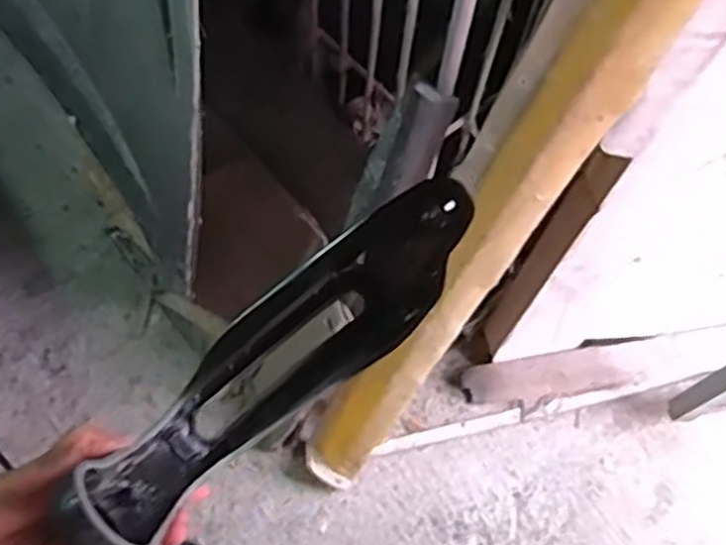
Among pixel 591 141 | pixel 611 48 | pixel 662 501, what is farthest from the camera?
pixel 662 501

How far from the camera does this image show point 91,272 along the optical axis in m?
1.63

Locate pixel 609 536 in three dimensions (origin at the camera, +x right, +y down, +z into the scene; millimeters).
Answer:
(471, 504, 1415)

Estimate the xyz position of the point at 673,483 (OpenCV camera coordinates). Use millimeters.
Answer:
(602, 409, 1443)

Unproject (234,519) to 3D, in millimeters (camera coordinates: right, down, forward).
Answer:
(-251, 482, 1428)

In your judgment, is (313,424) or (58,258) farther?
(58,258)

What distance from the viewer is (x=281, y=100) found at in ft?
4.28

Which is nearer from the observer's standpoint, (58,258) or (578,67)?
(578,67)

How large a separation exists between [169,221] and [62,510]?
1.28 meters

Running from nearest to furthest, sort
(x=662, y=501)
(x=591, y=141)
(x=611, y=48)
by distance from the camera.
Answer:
(x=611, y=48)
(x=591, y=141)
(x=662, y=501)

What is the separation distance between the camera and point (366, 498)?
4.702 feet

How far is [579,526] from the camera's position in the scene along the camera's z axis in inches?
56.12

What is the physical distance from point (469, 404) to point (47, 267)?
979mm

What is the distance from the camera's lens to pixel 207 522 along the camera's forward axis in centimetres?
142.5

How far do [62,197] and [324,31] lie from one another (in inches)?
35.00

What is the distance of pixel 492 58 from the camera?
95.8 cm

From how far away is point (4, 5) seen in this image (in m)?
1.77

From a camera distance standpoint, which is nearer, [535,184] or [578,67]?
[578,67]

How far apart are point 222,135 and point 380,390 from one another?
544 mm

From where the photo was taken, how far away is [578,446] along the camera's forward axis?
58.54 inches

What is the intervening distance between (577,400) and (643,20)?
94.3 centimetres

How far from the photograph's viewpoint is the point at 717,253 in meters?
1.27

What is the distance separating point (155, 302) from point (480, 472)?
0.76m
